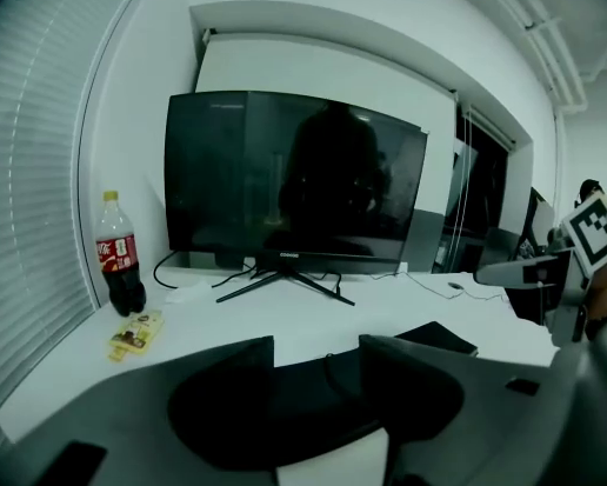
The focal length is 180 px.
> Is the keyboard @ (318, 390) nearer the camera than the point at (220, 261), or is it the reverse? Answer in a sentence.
The nearer to the camera, of the keyboard @ (318, 390) and the point at (220, 261), is the keyboard @ (318, 390).
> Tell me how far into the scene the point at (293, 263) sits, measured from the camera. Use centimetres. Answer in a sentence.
From where the picture was taken, the point at (293, 263) is about 57.5 centimetres away.
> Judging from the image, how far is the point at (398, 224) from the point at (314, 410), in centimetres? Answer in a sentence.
A string stretched from the point at (398, 224) to the point at (314, 410) would measure 43.2 centimetres.
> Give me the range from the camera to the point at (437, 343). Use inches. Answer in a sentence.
The camera sees the point at (437, 343) at a depth of 10.5 inches.
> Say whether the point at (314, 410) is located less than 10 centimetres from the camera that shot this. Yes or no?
no
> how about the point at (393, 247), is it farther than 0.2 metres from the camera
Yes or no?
yes
